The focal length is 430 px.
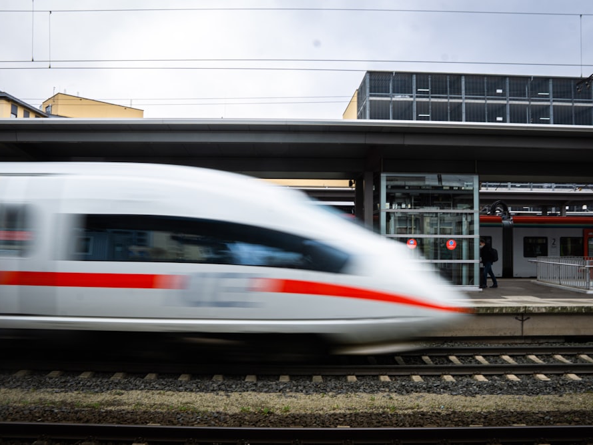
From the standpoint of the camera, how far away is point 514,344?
8.54m

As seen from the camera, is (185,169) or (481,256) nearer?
(185,169)

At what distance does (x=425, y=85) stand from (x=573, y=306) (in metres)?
31.1

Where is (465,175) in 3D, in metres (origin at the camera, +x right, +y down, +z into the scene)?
(5.09, -1.42, 12.96)

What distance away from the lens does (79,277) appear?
4.53 meters

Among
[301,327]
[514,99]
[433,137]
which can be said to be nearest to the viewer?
[301,327]

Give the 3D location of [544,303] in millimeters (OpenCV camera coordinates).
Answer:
(5265, 1712, 9161)

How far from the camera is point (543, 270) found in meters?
13.8

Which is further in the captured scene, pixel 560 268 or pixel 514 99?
pixel 514 99

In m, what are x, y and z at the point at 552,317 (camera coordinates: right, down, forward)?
(5.13, 1.90, 8.65)

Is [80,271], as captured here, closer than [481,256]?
Yes

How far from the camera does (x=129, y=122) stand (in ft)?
34.3

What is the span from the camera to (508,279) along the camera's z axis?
16520mm

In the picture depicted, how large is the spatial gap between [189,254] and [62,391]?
9.55ft

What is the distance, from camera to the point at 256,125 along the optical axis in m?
10.6

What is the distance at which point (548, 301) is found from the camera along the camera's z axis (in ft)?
31.0

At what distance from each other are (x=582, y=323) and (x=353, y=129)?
6.56m

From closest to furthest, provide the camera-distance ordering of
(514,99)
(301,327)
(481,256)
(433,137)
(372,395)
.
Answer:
(301,327), (372,395), (433,137), (481,256), (514,99)

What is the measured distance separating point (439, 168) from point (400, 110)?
79.9 feet

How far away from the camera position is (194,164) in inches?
528

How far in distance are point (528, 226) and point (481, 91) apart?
2341cm

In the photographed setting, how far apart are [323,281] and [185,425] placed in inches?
83.5

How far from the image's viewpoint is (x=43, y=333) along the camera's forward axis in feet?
15.3
